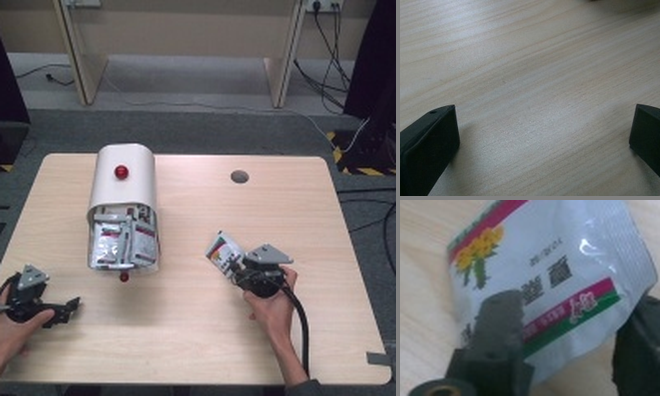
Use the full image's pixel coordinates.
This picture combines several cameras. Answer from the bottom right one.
What is the true 3D distance from the point at column 438, row 373 to the point at column 604, row 202? (in inches)
about 2.9 inches
What's the range from the camera to the white sachet at column 547, row 271? (in inches)
about 3.7 inches
Which sits further from the lens, the point at column 645, row 314 or the point at column 422, row 318?
the point at column 422, row 318
What is the true 3D distance from the white sachet at column 547, row 271 to the point at column 617, row 318? (in inches)
about 0.8 inches
Ranking the point at column 438, row 373 and the point at column 545, row 220 by distance from the camera, which comes out farther?
the point at column 438, row 373
